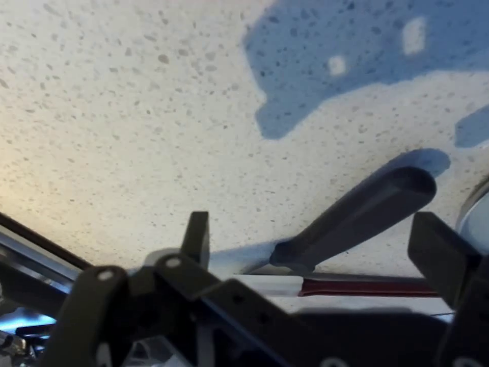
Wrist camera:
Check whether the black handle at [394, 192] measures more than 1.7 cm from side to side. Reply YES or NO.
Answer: YES
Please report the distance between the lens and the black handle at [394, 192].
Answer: Around 187 mm
